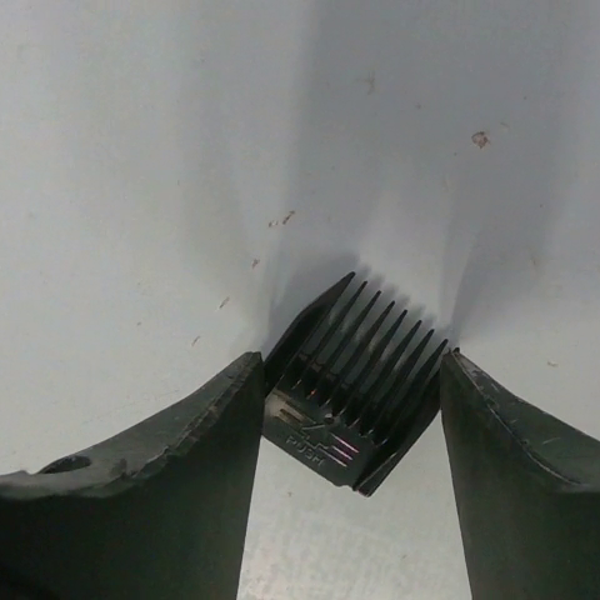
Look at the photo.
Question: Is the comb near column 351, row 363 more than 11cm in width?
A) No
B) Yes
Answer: A

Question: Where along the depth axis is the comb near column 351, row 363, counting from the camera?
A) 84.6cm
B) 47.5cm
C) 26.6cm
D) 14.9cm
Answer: D

